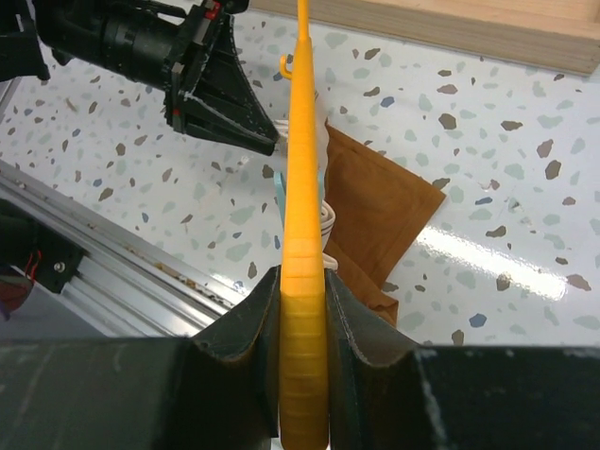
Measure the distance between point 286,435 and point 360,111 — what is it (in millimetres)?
391

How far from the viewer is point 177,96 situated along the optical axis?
301 millimetres

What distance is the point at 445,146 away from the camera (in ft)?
1.295

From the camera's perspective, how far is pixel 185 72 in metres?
0.294

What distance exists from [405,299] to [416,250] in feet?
0.166

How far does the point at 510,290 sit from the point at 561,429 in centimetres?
36.9

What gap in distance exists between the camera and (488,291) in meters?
0.354

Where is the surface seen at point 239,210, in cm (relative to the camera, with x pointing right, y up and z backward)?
(-7.3, 1.8, -45.4)

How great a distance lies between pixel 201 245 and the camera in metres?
0.460

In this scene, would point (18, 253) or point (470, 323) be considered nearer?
point (470, 323)

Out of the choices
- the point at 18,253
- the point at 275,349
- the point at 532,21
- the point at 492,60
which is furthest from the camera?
the point at 18,253

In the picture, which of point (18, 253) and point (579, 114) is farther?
point (18, 253)

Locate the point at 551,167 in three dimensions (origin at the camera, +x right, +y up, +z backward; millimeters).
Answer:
(248, 56, -359)

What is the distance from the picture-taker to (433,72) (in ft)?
1.365

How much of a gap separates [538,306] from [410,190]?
164mm

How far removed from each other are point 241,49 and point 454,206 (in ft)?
1.136

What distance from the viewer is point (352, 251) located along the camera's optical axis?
0.400 meters

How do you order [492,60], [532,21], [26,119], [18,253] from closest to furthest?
[532,21] < [492,60] < [18,253] < [26,119]

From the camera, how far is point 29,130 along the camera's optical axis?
60.2cm

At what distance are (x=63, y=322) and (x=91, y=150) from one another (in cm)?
24.6

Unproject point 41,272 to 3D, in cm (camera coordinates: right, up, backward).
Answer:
(-36.0, -6.6, -51.7)

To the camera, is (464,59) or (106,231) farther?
(106,231)

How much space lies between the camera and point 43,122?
1.952 ft
